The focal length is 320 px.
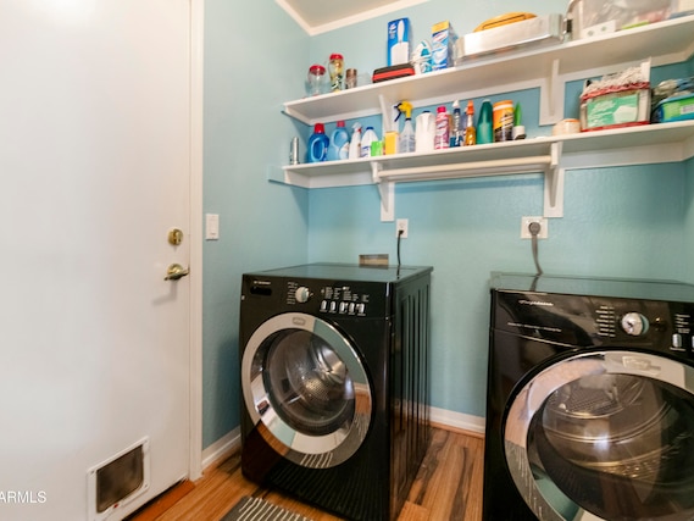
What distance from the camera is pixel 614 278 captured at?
4.59ft

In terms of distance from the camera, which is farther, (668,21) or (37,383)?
(668,21)

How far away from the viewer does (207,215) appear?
1405 mm

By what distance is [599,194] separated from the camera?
4.80 feet

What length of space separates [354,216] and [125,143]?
4.01ft

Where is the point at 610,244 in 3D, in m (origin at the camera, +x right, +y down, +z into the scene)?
(1.23, -0.07, 1.46)

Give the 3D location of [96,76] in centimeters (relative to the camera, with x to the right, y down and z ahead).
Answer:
(-80, -59, 102)

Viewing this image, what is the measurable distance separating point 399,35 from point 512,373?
1.70m

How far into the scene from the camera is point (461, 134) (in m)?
1.53

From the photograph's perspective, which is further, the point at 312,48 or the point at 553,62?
the point at 312,48

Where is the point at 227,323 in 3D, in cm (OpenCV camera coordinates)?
(-58, 31, 154)

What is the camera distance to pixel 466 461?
4.90ft

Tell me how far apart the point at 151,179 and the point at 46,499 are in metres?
1.06

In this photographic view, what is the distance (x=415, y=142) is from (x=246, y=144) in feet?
2.85

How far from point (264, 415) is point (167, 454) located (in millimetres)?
435

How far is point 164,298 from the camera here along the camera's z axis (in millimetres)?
1248

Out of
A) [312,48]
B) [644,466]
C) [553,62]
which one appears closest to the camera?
[644,466]

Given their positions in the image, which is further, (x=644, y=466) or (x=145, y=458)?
(x=145, y=458)

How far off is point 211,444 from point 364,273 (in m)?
1.07

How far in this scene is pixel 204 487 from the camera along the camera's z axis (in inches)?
52.5

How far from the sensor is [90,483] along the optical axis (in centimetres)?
105

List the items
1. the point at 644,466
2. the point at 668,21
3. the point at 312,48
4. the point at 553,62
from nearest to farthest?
the point at 644,466, the point at 668,21, the point at 553,62, the point at 312,48

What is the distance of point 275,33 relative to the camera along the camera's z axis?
1.75 meters
